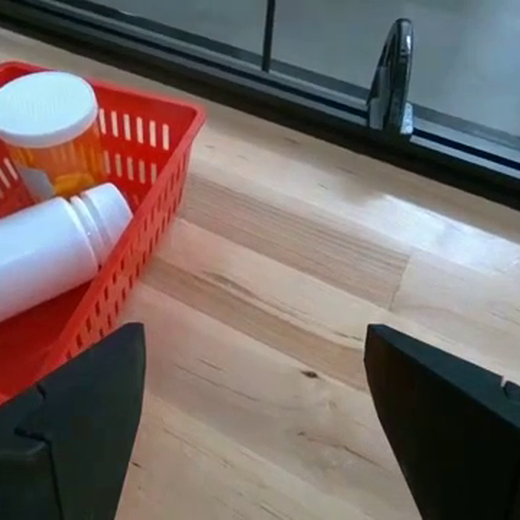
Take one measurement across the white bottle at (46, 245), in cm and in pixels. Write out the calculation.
Real size ≈ 3.8 cm
Edge pixels: (31, 207), (65, 290)
Apparent size = sqrt((65 - 31)^2 + (290 - 207)^2) = 90 px
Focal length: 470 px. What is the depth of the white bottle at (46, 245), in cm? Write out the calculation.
Distance = focal length * real size / apparent size = 470 * 3.8 / 90 = 19.8 cm
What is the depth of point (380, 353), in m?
0.096
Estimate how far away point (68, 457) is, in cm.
6.4
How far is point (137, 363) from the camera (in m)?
0.096
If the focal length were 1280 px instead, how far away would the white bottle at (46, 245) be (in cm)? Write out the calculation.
Distance = focal length * real size / apparent size = 1280 * 3.8 / 90 = 54.0 cm
